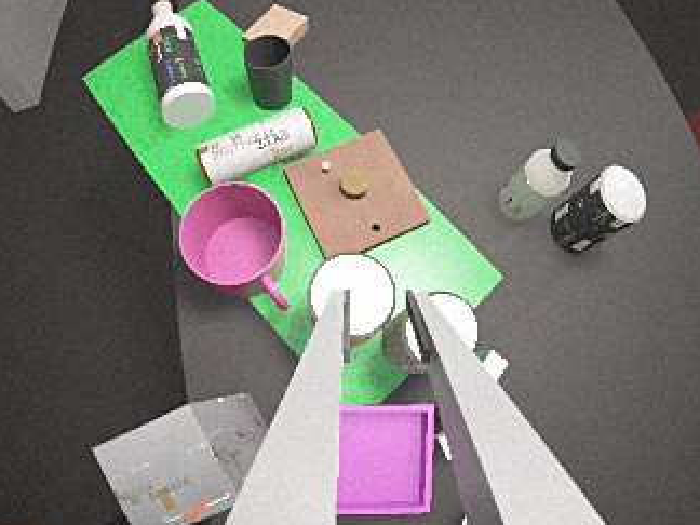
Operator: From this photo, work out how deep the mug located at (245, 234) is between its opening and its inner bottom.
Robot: 7.8 cm
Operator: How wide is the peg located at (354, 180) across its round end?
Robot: 3.3 cm
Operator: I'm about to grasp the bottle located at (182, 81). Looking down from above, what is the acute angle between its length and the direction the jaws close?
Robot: 65 degrees
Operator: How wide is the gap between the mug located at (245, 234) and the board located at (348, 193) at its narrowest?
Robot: 3.1 cm
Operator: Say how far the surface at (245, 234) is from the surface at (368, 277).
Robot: 17.3 cm
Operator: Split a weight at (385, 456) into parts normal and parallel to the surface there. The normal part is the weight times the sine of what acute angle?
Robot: 90 degrees
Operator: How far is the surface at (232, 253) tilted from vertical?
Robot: 90 degrees
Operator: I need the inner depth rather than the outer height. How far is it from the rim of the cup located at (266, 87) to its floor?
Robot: 7.7 cm
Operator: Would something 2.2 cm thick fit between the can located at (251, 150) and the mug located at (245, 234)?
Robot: yep
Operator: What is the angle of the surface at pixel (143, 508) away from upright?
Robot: 90 degrees
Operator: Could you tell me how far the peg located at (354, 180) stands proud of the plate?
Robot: 1.7 cm
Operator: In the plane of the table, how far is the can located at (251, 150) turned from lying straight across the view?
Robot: 26 degrees
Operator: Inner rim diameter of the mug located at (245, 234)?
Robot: 9.5 cm
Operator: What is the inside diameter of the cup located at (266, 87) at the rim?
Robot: 5.2 cm
